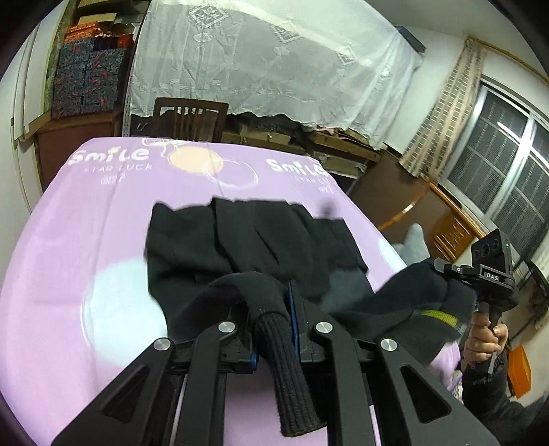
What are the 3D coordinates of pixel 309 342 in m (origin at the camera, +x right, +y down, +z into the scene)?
(0.013, 0.042, 0.072)

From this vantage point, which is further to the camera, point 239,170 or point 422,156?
point 422,156

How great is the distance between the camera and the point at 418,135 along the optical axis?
1.21 metres

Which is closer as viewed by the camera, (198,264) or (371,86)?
(198,264)

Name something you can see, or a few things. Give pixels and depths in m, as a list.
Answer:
- black sweater (240, 240): 0.297 m

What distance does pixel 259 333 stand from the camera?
0.08 meters

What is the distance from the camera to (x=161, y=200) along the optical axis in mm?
360

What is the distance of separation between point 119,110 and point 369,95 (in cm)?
162.6

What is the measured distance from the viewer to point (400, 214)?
2.773 feet

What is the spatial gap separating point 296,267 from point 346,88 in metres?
1.35

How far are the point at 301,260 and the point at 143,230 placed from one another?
0.26m

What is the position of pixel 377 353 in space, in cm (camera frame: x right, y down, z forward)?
(3.8, 4.5, 6.2)

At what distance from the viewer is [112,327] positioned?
169 mm

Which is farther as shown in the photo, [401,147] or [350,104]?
[401,147]

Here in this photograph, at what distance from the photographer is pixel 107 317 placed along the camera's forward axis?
0.17 metres

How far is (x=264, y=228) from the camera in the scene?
1.143 feet

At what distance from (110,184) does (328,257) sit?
46.4cm

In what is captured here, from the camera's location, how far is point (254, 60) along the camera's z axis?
0.82 metres
